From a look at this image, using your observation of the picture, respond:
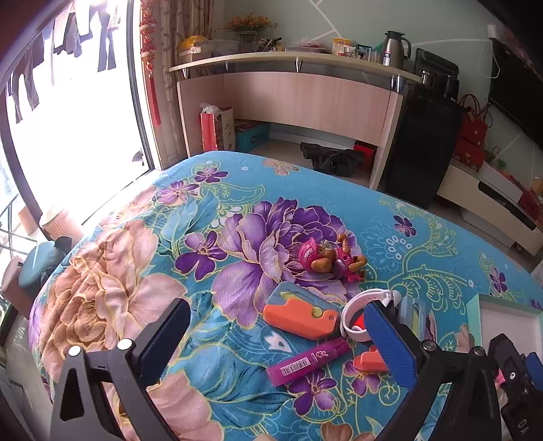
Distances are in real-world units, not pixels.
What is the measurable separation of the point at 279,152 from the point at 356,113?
631 millimetres

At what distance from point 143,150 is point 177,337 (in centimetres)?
164.9

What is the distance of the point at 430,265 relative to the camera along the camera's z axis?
24.6 cm

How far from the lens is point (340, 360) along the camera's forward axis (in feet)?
0.563

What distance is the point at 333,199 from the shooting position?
0.340m

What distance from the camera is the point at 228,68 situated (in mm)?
1216

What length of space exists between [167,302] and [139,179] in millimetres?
1499

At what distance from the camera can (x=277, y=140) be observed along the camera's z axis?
1617 millimetres

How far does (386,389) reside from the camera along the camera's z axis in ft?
0.473

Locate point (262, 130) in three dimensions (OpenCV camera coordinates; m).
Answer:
(-0.104, -0.867, 1.492)

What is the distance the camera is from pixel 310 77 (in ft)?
3.323

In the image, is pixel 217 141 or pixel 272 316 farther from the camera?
pixel 217 141

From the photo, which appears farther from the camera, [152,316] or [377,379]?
[152,316]

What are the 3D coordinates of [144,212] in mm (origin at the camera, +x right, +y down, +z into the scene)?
(-215, -43, 291)

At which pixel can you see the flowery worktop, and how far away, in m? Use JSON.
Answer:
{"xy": [142, 271], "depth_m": 0.224}

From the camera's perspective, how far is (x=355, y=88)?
0.946 m

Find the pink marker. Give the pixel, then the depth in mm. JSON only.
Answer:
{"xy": [307, 363], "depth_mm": 161}

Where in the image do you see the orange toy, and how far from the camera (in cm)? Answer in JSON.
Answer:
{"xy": [300, 313], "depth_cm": 18.8}

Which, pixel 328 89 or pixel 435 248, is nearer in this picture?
pixel 435 248

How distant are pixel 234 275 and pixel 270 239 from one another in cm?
7.1
